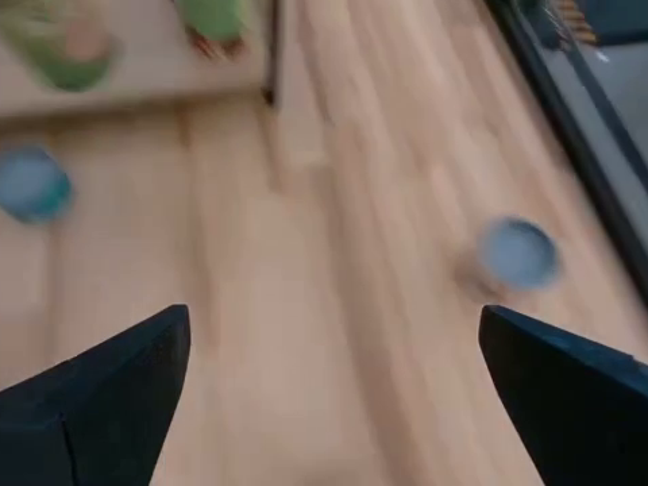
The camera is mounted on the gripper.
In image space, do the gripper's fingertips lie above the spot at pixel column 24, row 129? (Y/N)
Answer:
N.
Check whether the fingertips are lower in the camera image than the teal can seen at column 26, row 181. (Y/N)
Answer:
Y.
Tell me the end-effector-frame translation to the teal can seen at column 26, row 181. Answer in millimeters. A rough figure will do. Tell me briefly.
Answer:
Shift 253 millimeters left, 26 millimeters down and 285 millimeters forward.
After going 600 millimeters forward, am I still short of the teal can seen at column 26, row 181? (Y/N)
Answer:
N.
